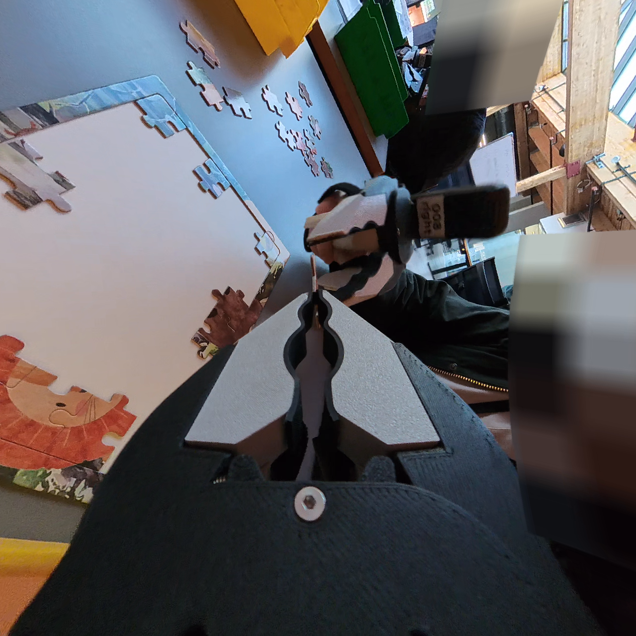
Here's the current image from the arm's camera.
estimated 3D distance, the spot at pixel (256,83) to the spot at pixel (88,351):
42.1 cm.
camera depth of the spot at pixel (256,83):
38.3 cm.
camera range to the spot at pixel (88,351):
16.7 cm.
